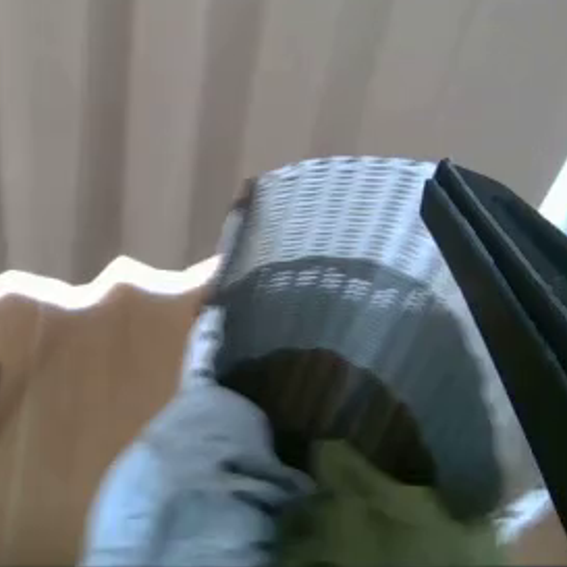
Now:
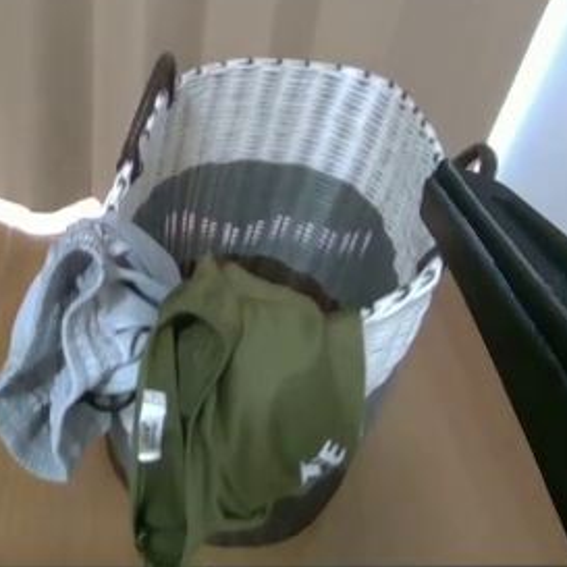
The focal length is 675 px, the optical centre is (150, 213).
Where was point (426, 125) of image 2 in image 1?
hidden
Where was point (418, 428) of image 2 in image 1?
hidden
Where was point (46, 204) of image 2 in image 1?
[83, 276]
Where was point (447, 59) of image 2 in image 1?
[517, 134]
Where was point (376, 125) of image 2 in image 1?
hidden
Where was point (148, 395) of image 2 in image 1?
out of view
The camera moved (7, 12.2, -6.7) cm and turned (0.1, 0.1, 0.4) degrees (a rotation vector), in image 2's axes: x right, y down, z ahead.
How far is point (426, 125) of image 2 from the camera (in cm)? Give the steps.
Same point in image 1: hidden, so can't triangulate
Depth ≈ 74.6 cm
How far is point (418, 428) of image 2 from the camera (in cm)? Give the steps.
Same point in image 1: hidden, so can't triangulate
Depth ≈ 92.8 cm
